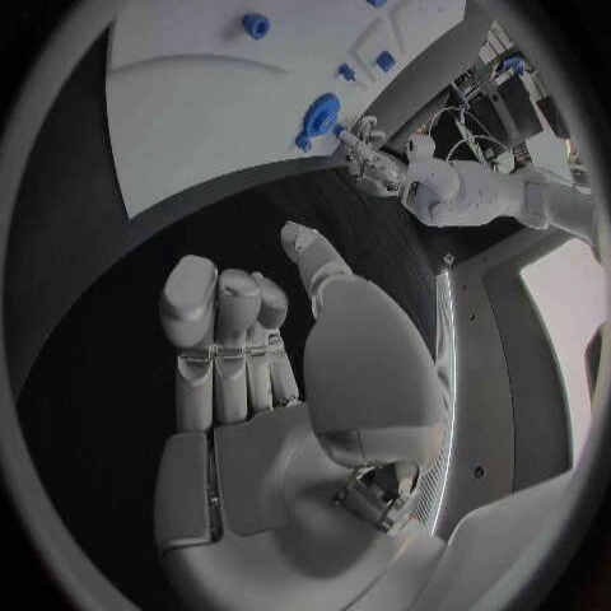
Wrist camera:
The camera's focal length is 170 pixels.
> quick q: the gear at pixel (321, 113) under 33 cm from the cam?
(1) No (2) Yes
(2) Yes
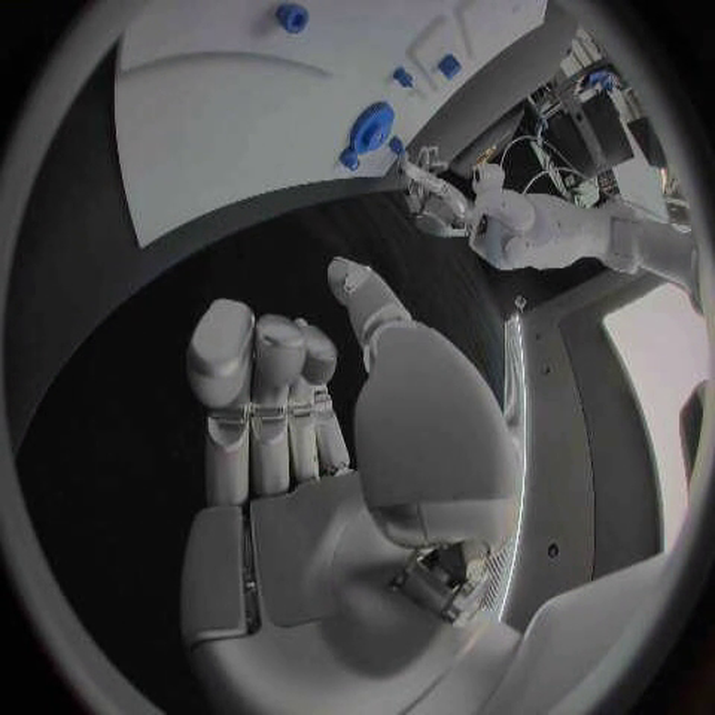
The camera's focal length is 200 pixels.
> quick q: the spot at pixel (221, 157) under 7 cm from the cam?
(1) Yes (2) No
(2) No
